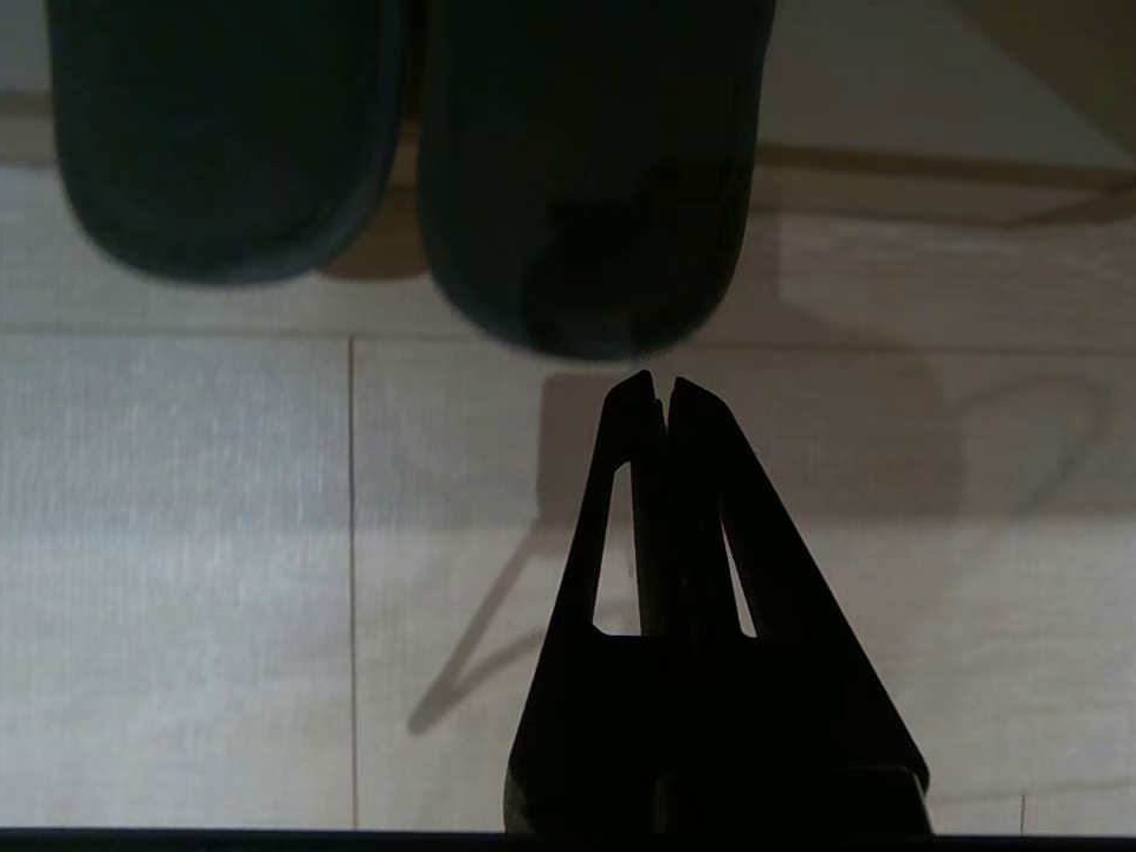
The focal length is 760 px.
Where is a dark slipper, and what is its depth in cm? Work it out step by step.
Pixel: (226, 96)
Opposite edges: (57, 142), (395, 142)
Apparent size = 395 - 57 = 338 px
Real size ≈ 7.0 cm
Distance from the camera = focal length × real size / apparent size = 760 × 7.0 / 338 = 15.7 cm
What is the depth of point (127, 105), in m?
0.157
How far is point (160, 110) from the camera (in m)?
0.158
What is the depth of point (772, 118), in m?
0.219
